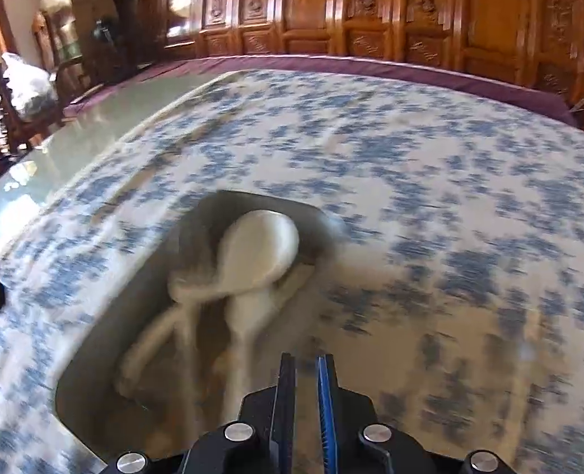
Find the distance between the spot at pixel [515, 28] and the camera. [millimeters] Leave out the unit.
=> 843
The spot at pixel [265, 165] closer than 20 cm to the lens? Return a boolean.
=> false
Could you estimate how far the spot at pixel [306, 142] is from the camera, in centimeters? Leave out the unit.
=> 43.4
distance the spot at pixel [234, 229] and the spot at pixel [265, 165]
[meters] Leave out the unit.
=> 0.163
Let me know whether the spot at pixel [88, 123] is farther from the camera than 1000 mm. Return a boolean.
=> false
